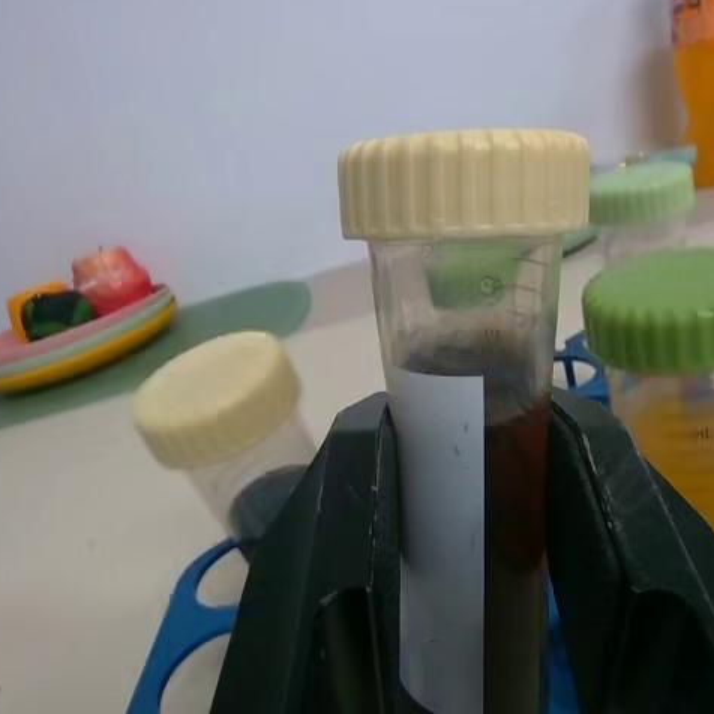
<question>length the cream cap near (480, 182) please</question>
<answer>About 3 centimetres.</answer>
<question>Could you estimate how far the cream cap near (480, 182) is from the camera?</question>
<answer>About 7 centimetres.</answer>
